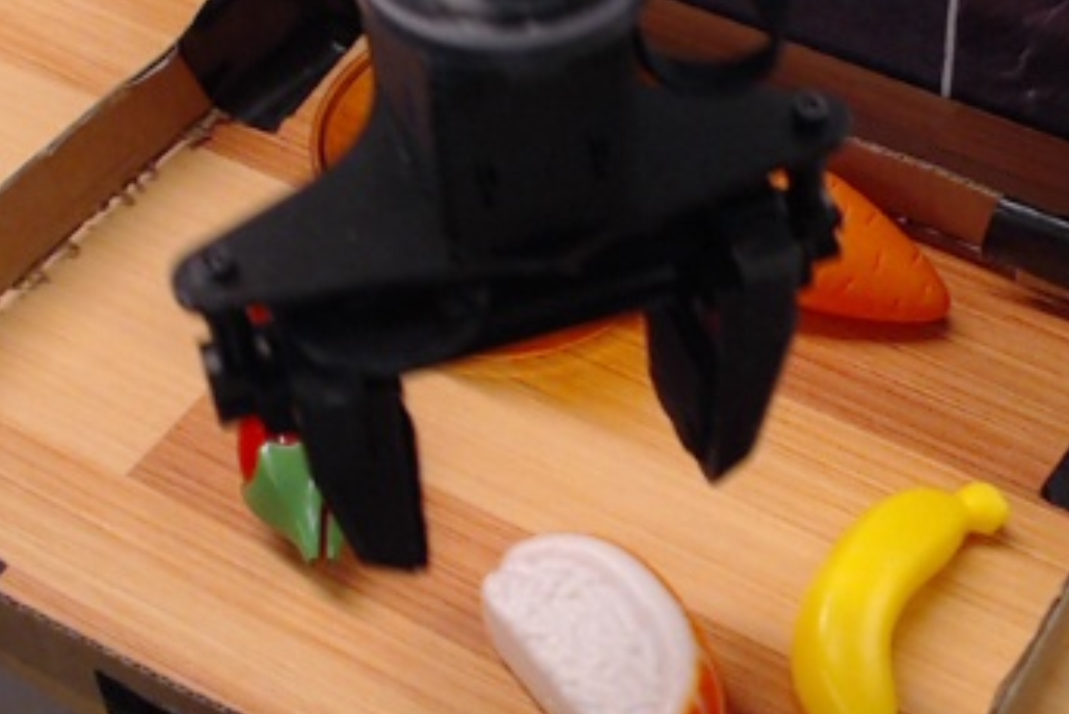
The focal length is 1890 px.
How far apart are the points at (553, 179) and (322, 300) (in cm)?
4.1
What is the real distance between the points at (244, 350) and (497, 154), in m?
0.051
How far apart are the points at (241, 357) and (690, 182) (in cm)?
7.0
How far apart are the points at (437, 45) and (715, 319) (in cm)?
7.9
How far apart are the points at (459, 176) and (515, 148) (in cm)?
0.8
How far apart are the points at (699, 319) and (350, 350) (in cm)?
5.9
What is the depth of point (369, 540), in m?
0.299
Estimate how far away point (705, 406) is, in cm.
31.6
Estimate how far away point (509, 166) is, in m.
0.259
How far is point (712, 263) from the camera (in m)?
0.294
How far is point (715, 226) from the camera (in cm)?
29.7
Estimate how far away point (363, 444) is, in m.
0.281
